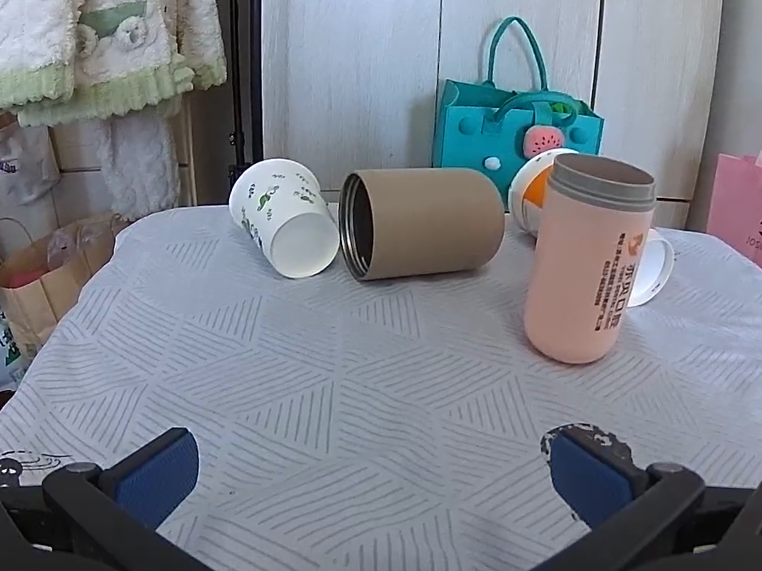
The photo shows the white printed paper cup @ (277, 203), relative to the brown cup @ (404, 220), on the left.
Vertical direction in the photo, the brown cup @ (404, 220) to the teal bag @ (482, 123): up.
versus the pink tumbler @ (597, 207), the white printed paper cup @ (277, 203) in camera depth: farther
If the robot picked up the pink tumbler @ (597, 207), it would carry it to the brown cup @ (404, 220) by moving it to the left in the frame.
Pushing the white printed paper cup @ (277, 203) to the teal bag @ (482, 123) moves it, in depth from the camera, farther
The teal bag @ (482, 123) is placed, relative to the white printed paper cup @ (277, 203), to the right in this shot.
